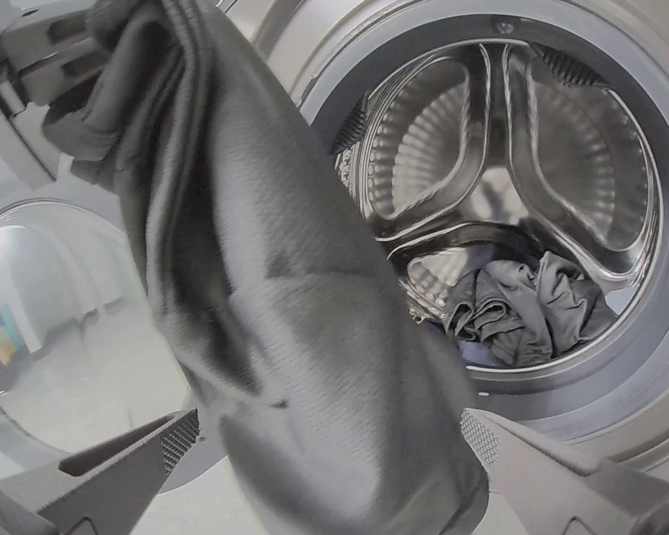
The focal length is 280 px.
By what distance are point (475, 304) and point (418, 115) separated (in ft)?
1.059

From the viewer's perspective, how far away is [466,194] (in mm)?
397

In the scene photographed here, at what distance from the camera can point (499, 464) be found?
7.1 centimetres

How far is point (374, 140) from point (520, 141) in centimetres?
25.3

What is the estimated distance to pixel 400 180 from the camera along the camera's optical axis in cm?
47.8

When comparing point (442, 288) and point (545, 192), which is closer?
point (545, 192)

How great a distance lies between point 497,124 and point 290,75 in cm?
31.2

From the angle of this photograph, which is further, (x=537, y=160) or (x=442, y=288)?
(x=442, y=288)

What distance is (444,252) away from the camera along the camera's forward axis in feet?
1.537

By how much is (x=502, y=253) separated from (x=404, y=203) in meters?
0.188

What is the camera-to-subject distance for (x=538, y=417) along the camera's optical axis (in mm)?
169

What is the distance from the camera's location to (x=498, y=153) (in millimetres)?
351

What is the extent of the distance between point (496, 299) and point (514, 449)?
253 mm

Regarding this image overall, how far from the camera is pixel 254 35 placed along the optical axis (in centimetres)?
19.0

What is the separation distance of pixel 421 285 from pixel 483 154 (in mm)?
261

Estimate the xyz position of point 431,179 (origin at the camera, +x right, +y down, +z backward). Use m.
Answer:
(0.161, -0.147, -0.434)

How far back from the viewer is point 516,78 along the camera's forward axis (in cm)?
30.9

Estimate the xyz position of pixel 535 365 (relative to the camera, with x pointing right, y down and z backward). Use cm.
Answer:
(19.8, 9.5, -22.6)

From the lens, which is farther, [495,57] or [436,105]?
[436,105]

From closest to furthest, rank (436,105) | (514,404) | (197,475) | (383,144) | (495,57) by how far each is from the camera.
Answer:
1. (514,404)
2. (197,475)
3. (495,57)
4. (436,105)
5. (383,144)

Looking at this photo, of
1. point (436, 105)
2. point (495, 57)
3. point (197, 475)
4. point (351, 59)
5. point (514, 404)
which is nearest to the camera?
point (351, 59)

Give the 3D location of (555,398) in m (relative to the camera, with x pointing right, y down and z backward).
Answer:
(0.183, 0.106, -0.176)

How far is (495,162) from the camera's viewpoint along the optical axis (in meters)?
0.358
